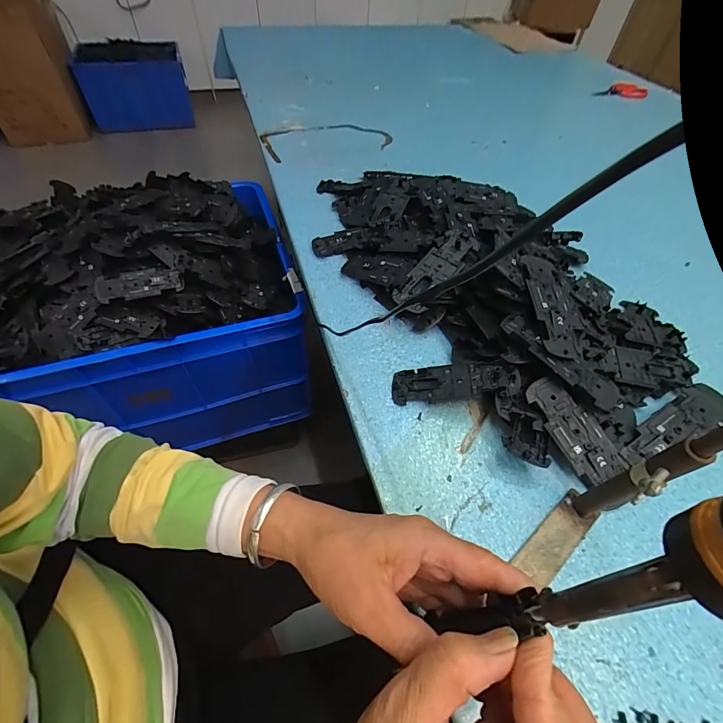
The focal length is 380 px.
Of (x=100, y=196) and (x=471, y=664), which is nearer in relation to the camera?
(x=471, y=664)

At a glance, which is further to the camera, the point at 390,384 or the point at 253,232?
the point at 253,232

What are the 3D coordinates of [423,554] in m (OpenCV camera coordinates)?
(0.034, 0.106, 0.207)

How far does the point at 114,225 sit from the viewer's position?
2.144ft

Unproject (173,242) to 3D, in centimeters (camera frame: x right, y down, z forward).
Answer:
(-31.8, -20.2, 63.8)

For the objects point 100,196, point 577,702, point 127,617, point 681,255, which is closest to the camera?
point 577,702

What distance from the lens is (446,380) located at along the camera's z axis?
39.0cm

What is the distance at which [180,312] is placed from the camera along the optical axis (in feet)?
1.986

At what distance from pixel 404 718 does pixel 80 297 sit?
69.1 centimetres

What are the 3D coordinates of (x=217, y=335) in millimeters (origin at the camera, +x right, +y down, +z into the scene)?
(-233, -42, 611)

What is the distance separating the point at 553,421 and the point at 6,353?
0.739 m

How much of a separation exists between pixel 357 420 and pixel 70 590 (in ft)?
0.914

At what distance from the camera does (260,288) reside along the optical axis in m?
0.689

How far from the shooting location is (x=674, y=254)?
1.958ft

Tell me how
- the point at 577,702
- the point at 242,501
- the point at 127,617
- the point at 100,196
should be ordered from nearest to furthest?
1. the point at 577,702
2. the point at 242,501
3. the point at 127,617
4. the point at 100,196

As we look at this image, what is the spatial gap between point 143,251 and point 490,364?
588 mm

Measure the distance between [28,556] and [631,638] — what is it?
0.499m

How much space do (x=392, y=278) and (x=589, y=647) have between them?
0.389m

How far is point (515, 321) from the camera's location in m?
0.389

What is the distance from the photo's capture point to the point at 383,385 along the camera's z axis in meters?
0.407

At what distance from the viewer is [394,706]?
16.2cm

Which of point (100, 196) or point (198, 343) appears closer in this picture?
point (198, 343)

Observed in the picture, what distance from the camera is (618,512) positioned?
333 millimetres
